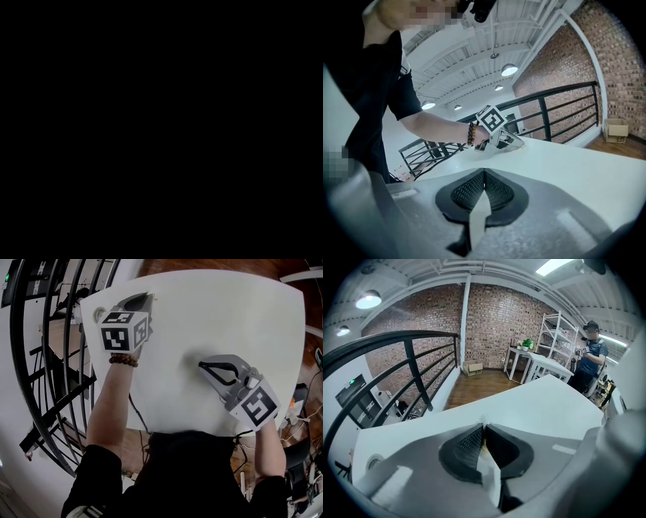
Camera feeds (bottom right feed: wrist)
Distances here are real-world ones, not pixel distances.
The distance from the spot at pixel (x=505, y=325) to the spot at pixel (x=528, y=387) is 2.13 meters.
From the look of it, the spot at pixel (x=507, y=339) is 1.81 meters from the camera.
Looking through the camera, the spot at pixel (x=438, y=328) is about 1.51 meters away.
